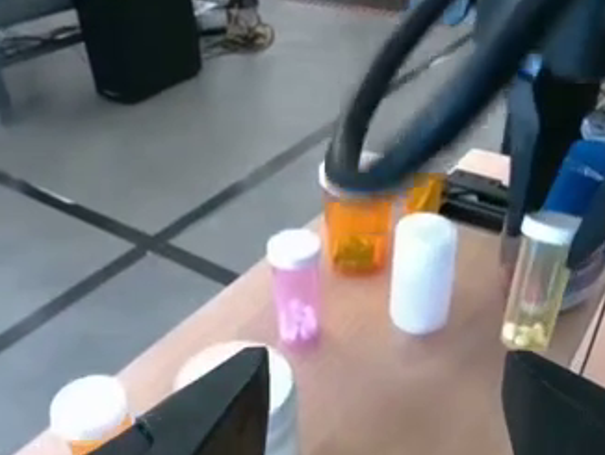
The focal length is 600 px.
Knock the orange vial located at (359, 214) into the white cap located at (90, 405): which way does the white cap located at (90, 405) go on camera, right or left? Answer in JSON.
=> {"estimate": "left"}
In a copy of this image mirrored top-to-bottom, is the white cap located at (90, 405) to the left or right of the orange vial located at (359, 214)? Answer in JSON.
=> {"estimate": "left"}
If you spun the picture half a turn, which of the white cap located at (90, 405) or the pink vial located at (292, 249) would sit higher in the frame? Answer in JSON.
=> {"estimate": "the white cap"}
